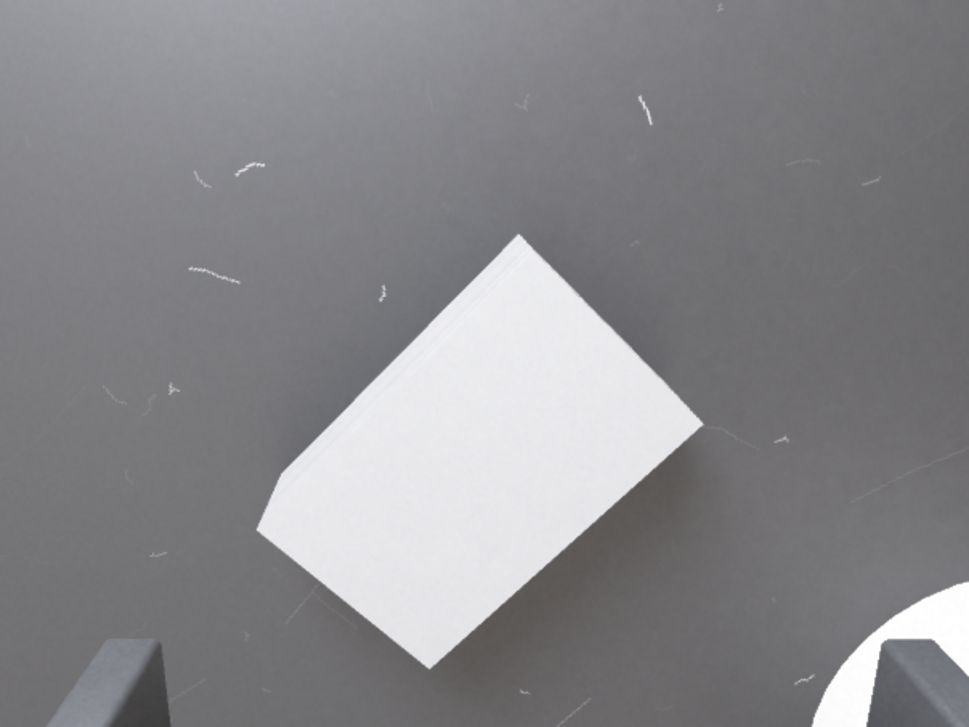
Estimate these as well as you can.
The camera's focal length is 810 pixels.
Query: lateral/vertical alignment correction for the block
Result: Left 0 cm; up 1 cm.
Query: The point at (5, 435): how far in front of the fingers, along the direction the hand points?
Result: 10 cm.
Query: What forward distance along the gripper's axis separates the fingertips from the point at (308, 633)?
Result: 10 cm.
